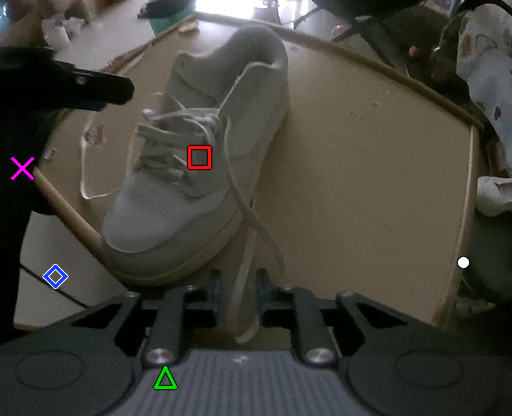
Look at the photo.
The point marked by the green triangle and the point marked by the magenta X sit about 30.8 cm from each other.
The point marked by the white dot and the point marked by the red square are 24.3 cm apart.
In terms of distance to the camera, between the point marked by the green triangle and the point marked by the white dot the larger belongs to the point marked by the white dot.
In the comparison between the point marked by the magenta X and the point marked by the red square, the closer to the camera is the point marked by the red square.
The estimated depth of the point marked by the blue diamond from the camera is 68.6 cm.
